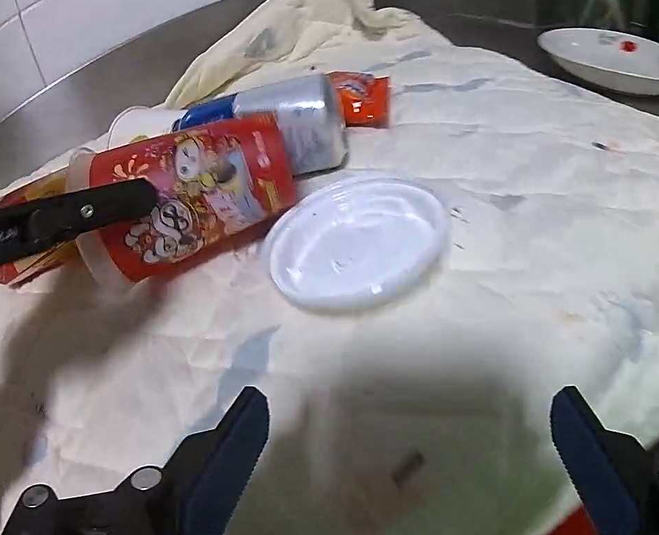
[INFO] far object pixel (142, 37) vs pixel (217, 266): Pixel (142, 37)
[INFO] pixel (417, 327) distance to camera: 18.0 cm
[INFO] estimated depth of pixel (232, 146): 20.7 cm
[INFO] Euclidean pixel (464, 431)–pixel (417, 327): 5.2 cm
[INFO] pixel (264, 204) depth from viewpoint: 22.2 cm
